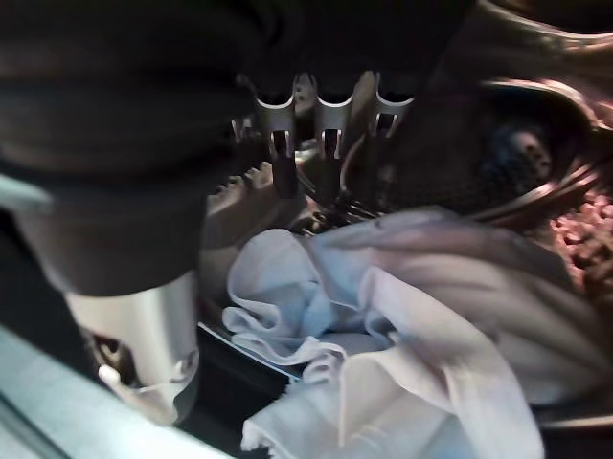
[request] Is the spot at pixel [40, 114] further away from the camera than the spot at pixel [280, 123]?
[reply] Nope.
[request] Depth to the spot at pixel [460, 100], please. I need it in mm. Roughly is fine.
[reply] ~188 mm.
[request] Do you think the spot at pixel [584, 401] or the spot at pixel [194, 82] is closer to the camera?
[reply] The spot at pixel [194, 82].
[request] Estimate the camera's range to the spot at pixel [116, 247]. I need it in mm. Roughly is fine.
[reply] ~56 mm.
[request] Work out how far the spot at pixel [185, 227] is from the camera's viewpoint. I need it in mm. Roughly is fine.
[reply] ~61 mm.
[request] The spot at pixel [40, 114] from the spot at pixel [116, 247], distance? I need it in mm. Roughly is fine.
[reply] ~24 mm.
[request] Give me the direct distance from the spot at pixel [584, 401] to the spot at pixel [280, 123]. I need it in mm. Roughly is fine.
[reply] ~152 mm.
